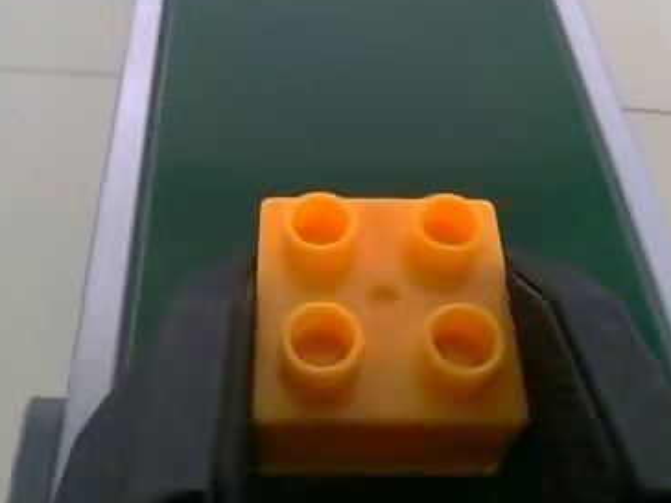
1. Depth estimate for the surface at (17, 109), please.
Roughly 21.3 centimetres.
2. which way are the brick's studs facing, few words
up, toward the camera
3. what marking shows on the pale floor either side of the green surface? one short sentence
Thin dark lines run across it, like joints between tiles.
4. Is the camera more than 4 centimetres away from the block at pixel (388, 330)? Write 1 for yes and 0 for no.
1
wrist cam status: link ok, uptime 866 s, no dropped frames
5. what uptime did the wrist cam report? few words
866 s
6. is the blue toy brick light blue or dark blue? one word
Orange
